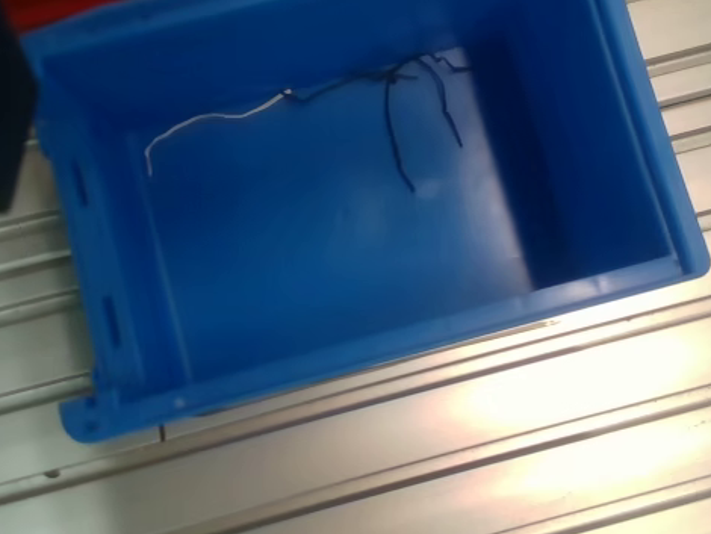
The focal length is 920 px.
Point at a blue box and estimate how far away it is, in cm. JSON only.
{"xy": [360, 158], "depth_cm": 44.9}
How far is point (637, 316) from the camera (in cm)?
44.0
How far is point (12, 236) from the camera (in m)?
0.442
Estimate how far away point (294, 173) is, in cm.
44.7
